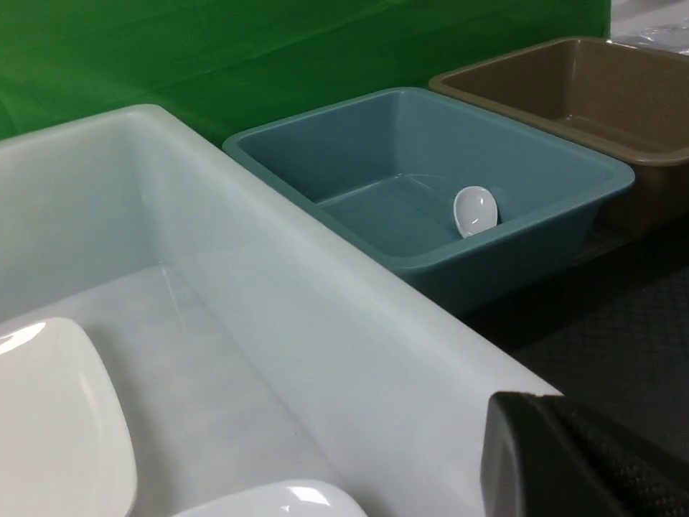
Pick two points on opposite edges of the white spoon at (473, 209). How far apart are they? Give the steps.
Actual size ≈ 3.9 cm
Opposite edges: (453, 216), (495, 202)
Size in the image = √((495 − 453)² + (216 − 202)²) = 44 px
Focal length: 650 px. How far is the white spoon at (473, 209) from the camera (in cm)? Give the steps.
Depth = focal length × actual size ÷ size in the image = 650 × 3.9 ÷ 44 = 57.6 cm
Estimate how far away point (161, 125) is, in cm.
52.5
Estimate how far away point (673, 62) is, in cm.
67.4
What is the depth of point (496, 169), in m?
0.599
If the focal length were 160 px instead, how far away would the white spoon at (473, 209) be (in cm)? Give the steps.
Depth = focal length × actual size ÷ size in the image = 160 × 3.9 ÷ 44 = 14.2 cm
